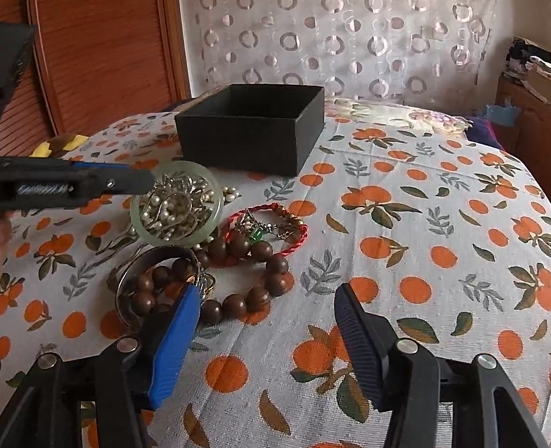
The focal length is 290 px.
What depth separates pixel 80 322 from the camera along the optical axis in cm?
14.9

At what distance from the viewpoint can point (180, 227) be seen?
0.203 meters

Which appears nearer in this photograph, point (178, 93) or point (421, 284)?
point (421, 284)

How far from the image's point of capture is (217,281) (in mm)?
176

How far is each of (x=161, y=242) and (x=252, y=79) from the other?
222.1 cm

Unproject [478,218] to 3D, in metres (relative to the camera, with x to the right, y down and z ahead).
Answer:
(0.177, -0.004, 0.204)

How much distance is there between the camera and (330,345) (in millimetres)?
139

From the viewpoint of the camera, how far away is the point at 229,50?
1.959 m

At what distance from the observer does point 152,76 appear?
1.134 meters

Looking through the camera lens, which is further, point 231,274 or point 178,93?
point 178,93

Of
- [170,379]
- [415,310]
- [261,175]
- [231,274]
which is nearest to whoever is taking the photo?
[170,379]

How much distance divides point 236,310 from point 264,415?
5.9 centimetres

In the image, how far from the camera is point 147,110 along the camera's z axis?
1.170m

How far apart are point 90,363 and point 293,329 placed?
0.349 ft

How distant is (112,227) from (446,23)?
2.207 m

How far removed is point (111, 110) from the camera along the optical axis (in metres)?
0.958

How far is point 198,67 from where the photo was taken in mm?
2106

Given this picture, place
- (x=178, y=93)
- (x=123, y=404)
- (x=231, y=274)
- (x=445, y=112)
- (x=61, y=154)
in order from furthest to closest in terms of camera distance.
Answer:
(x=445, y=112)
(x=178, y=93)
(x=61, y=154)
(x=231, y=274)
(x=123, y=404)

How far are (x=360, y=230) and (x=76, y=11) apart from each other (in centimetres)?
115.2

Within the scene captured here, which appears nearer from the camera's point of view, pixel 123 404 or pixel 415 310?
pixel 123 404

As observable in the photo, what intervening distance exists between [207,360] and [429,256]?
15.7cm

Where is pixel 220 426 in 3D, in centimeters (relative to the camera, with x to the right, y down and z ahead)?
(-2.4, 9.4, 10.7)

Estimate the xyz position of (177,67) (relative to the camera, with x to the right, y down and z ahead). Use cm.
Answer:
(-51.3, -82.3, 128.8)
